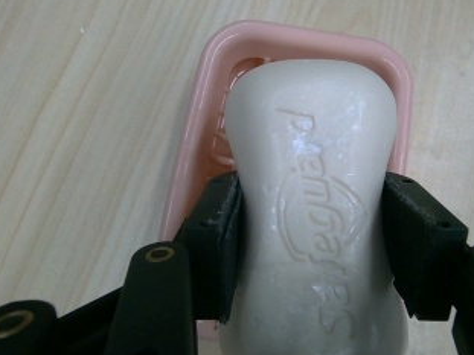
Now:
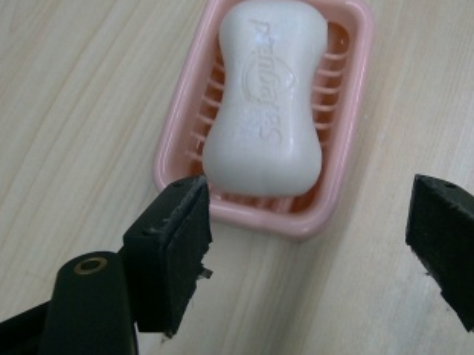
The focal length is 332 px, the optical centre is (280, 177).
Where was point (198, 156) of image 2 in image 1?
hidden
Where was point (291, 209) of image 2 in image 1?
hidden
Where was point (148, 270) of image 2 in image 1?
on the gripper
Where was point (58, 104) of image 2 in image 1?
[21, 183]
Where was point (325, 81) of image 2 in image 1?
hidden
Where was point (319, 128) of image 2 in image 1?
hidden
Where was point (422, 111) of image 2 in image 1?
[460, 171]
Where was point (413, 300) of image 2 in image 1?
out of view
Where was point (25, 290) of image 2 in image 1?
out of view
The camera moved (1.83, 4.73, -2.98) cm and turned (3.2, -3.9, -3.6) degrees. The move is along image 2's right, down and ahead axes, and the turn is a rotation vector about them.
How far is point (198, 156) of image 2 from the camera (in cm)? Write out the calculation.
Match in image 1: hidden, so can't triangulate
Estimated depth ≈ 16.5 cm
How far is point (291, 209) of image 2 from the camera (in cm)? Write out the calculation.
Match in image 1: hidden, so can't triangulate
Estimated depth ≈ 14.5 cm
